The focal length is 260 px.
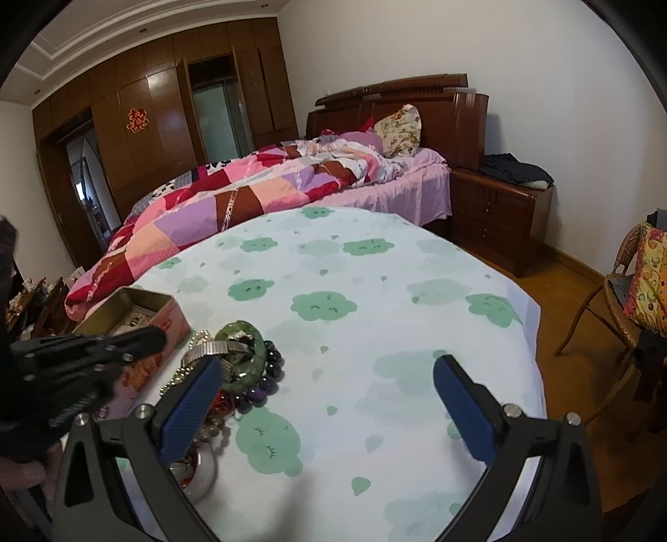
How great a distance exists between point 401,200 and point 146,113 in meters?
3.140

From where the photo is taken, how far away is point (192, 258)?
1.396ft

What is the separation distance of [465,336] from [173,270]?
17.70 inches

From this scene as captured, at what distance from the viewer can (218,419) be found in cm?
16.7

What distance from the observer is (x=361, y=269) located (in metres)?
0.307

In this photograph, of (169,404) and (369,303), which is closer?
(169,404)

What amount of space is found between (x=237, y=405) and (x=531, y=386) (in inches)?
9.27

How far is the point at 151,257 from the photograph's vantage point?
0.752m

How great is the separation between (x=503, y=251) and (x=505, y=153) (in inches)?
25.07

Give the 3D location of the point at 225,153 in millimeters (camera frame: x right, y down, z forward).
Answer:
(-1559, -2048, 3401)

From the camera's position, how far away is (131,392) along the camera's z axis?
184mm

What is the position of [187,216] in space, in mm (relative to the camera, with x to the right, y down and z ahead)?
(-515, -254, 830)

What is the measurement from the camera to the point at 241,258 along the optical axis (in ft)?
1.282

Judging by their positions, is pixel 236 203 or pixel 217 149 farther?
pixel 217 149

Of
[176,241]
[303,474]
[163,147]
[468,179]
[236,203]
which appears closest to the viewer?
[303,474]

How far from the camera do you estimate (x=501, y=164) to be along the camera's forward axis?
1.047 meters

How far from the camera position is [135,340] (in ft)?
0.429

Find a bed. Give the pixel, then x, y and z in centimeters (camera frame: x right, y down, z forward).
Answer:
(259, 195), at (-26.4, -35.4, 95.1)
